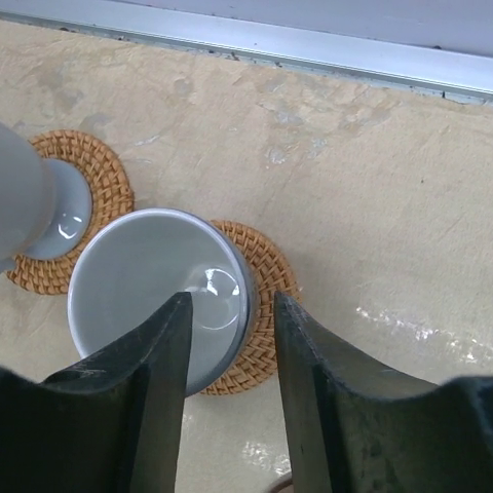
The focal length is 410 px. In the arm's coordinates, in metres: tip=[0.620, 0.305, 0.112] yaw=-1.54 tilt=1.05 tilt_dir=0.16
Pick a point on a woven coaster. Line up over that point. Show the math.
Woven coaster: at (76, 148)
Going straight down, the gripper lands at: (263, 306)
Error right in the image: about -0.120 m
Error up in the image: about 0.101 m
Image right, in the arm's axes = (cos(yaw), sin(yaw)) = (cos(-1.54), sin(-1.54)) = (0.031, -1.000)
Image up, in the arm's axes = (-sin(yaw), cos(yaw)) = (1.000, 0.031)
Move = error right * image right + error up * image up = -0.120 * (0.031, -1.000) + 0.101 * (1.000, 0.031) = (0.097, 0.123) m
Target = tip + move = (0.620, 0.305) + (0.097, 0.123) = (0.717, 0.428) m
Length of the move = sqrt(0.097^2 + 0.123^2) = 0.157 m
Lined up to begin with (within 0.02 m)? 0.157 >= 0.02, so no
